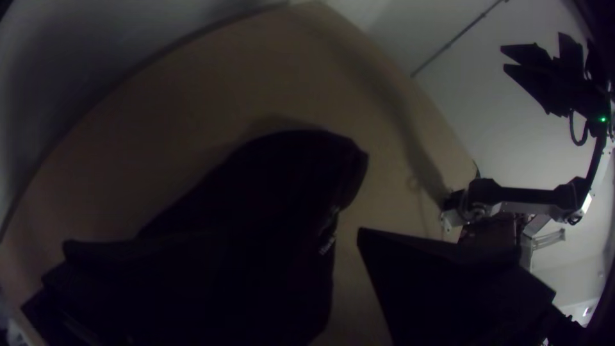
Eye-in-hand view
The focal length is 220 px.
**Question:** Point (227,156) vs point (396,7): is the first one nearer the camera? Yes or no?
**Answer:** Yes

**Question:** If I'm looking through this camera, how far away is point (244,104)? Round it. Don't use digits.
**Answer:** Thirty-six centimetres

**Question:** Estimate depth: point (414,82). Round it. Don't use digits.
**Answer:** Fifty-five centimetres

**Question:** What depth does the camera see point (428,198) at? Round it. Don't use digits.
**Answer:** Forty-three centimetres

